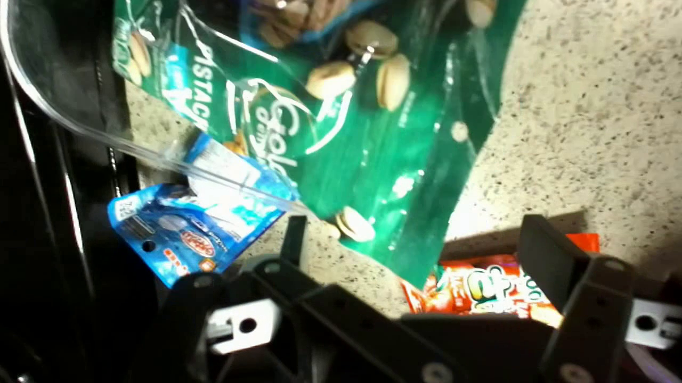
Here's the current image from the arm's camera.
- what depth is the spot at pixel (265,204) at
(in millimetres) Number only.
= 281
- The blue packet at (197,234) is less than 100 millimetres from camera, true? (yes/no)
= no
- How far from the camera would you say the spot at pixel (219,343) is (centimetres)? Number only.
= 10.8
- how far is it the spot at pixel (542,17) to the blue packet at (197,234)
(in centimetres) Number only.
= 25.6
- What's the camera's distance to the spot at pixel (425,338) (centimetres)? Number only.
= 8.7
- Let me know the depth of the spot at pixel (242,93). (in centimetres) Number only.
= 16.7
